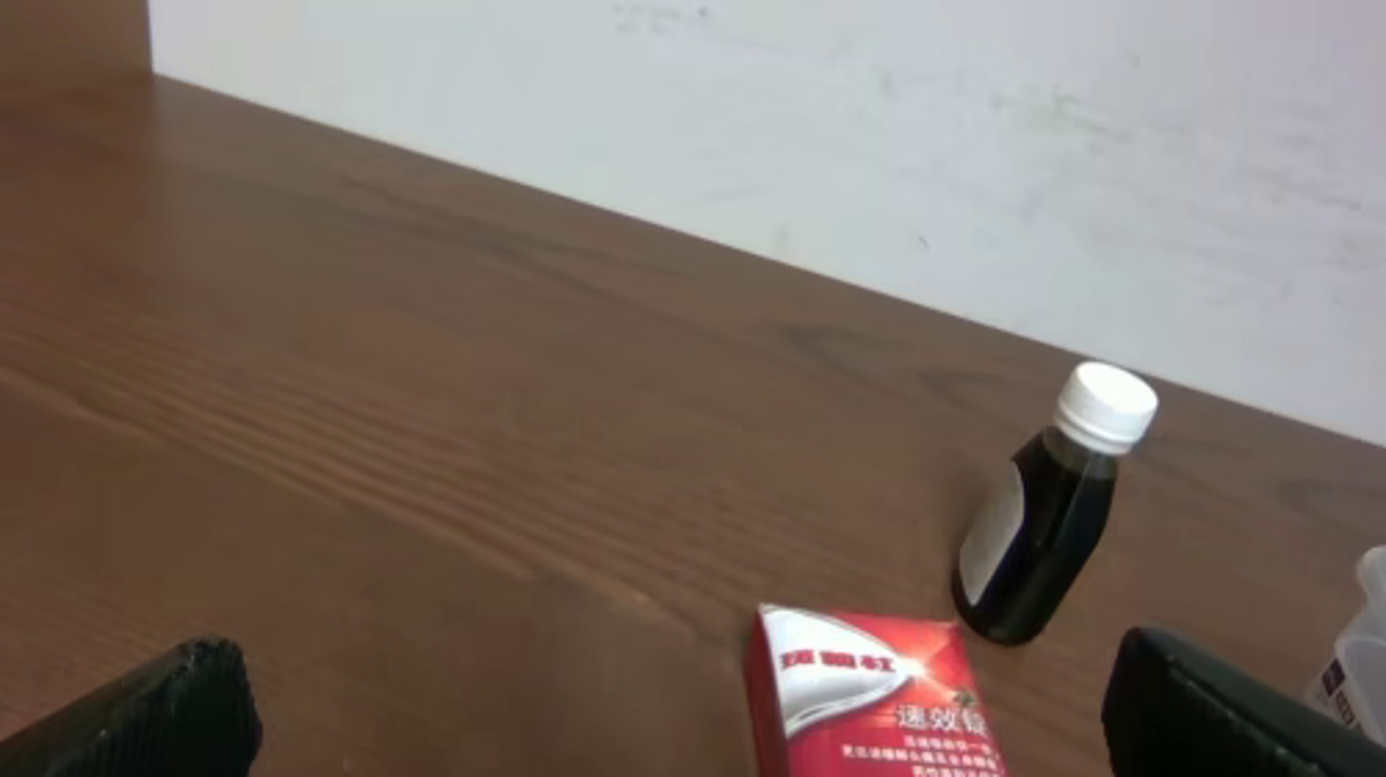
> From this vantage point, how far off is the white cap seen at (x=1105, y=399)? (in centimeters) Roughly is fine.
31 cm.
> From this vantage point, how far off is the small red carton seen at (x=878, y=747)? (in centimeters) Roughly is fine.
25 cm.
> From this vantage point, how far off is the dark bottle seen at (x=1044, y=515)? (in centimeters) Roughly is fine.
33 cm.
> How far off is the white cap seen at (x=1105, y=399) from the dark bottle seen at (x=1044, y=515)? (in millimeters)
49 mm.
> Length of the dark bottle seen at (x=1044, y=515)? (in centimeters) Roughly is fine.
12 cm.
